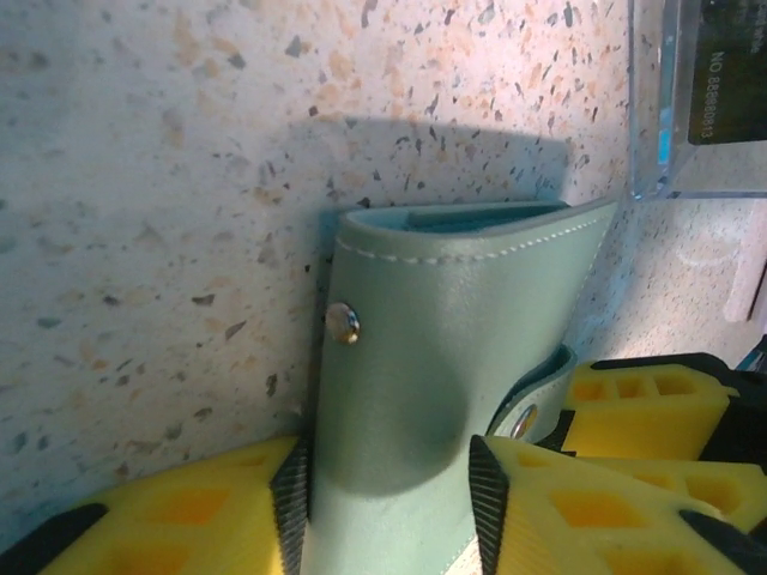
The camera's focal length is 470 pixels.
what's the in-plane offset to the dark card at 725,72 from the tool tip's line
Give it in cm.
right 9.5 cm; up 6.7 cm
Distance the end effector must still advance to draw level with the dark card at 725,72, in cm?
about 8.0 cm
